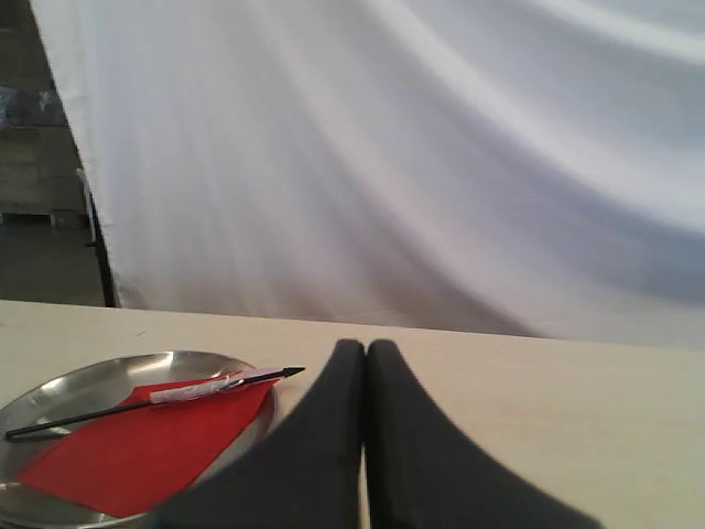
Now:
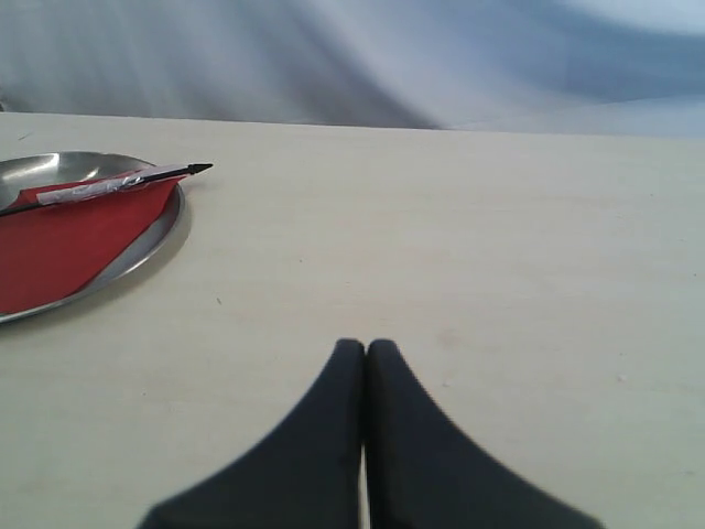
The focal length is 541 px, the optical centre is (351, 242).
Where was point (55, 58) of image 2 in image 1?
[172, 258]
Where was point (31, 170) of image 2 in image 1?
[146, 367]
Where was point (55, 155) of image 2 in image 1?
[169, 354]
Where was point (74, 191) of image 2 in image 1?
[182, 391]
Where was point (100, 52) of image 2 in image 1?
[210, 253]
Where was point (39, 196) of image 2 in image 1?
[151, 395]
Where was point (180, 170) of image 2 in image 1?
[275, 373]
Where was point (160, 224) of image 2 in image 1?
[256, 426]
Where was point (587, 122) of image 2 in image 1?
[676, 325]
